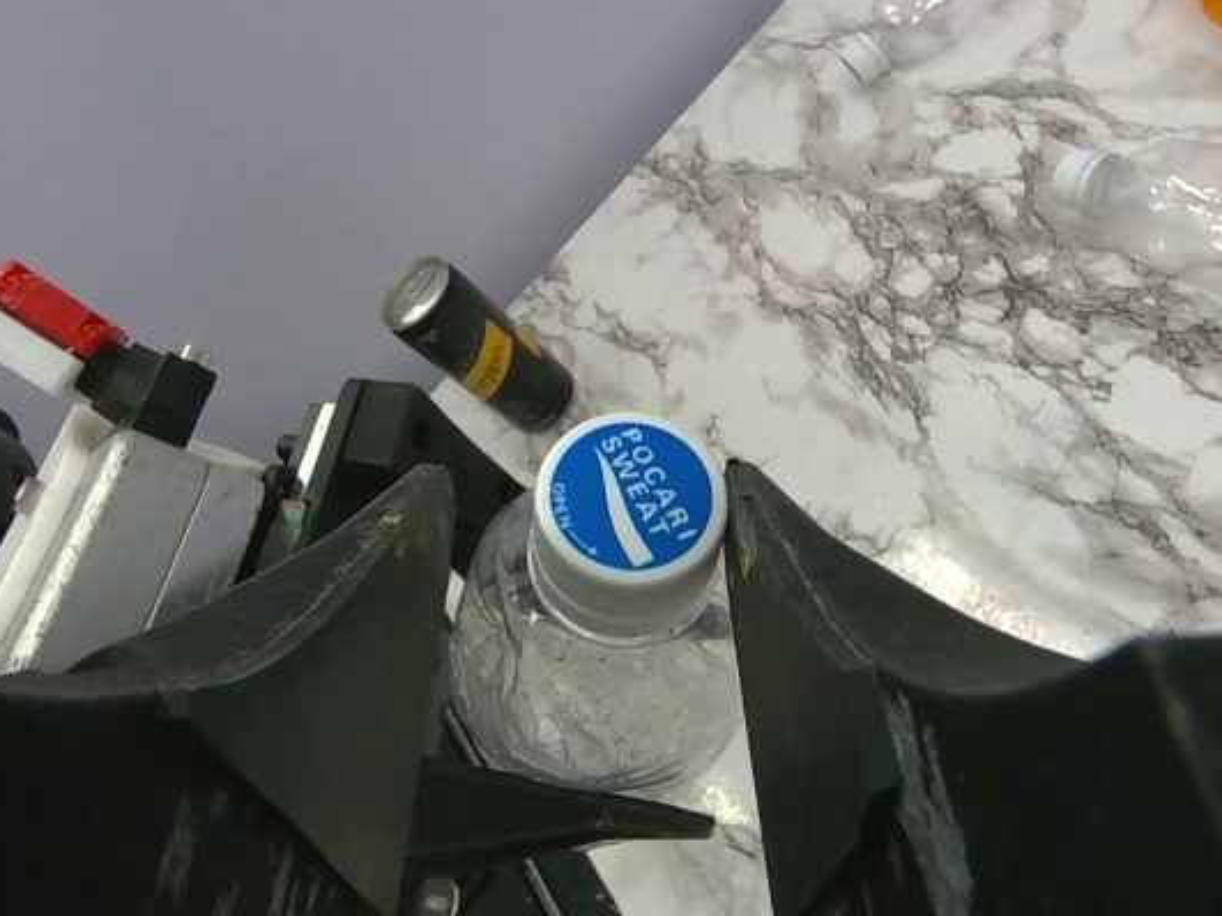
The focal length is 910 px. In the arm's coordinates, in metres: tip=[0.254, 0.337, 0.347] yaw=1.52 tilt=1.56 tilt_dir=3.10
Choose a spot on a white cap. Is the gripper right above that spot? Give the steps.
White cap: at (627, 495)
Where the gripper would land: (1038, 849)
Offset right in the picture ≈ 0.013 m (measured in the arm's xy plane; from this camera angle, the point appears left of the landing spot)
Offset up in the picture ≈ -0.010 m (measured in the arm's xy plane; from this camera angle, the point appears above the landing spot)
Picture right, in the arm's axes = (cos(yaw), sin(yaw)) = (cos(1.52), sin(1.52)) = (0.051, 0.999)
Picture up, in the arm's axes = (-sin(yaw), cos(yaw)) = (-0.999, 0.051)
Move = offset right × picture right + offset up × picture up = 0.013 × (0.051, 0.999) + (-0.010) × (-0.999, 0.051) = (0.011, 0.012) m
New position = tip + move = (0.254, 0.337) + (0.011, 0.012) = (0.265, 0.349) m
Length of the move = √(0.011² + 0.012²) = 0.016 m
Lined up (within 0.02 m)? 0.016 < 0.02, so yes
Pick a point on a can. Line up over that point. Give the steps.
Can: at (438, 311)
Where the gripper would land: (1038, 849)
Offset right in the picture ≈ -0.232 m
Offset up in the picture ≈ 0.296 m
Picture right, in the arm's axes = (cos(yaw), sin(yaw)) = (cos(1.52), sin(1.52)) = (0.051, 0.999)
Picture up, in the arm's axes = (-sin(yaw), cos(yaw)) = (-0.999, 0.051)
Move = offset right × picture right + offset up × picture up = -0.232 × (0.051, 0.999) + 0.296 × (-0.999, 0.051) = (-0.308, -0.217) m
New position = tip + move = (0.254, 0.337) + (-0.308, -0.217) = (-0.054, 0.120) m
Length of the move = √((-0.308)² + (-0.217)²) = 0.377 m
Lined up to begin with (within 0.02 m)? 0.377 ≥ 0.02, so no
